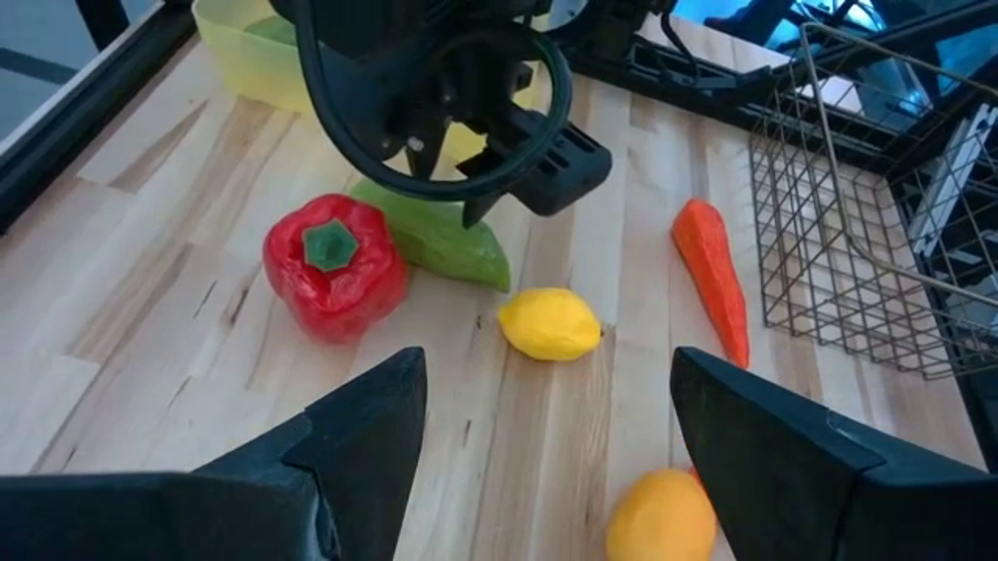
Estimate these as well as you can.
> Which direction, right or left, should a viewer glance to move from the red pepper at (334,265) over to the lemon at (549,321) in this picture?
Right.
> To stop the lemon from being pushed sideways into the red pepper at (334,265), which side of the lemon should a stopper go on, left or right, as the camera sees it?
Left.
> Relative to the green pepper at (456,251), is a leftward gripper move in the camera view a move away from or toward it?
Toward.
